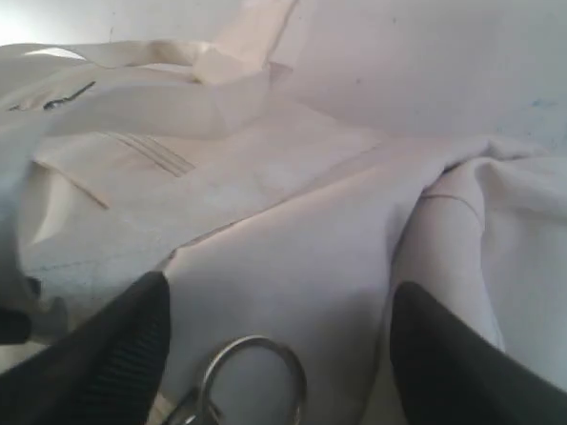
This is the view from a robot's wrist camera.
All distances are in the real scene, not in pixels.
the spot at pixel [168, 357] to the spot at pixel [410, 70] dist	24.0 centimeters
the spot at pixel [168, 357] distance from lens	11.9 centimeters
the spot at pixel [516, 377] camera range	7.9 centimeters
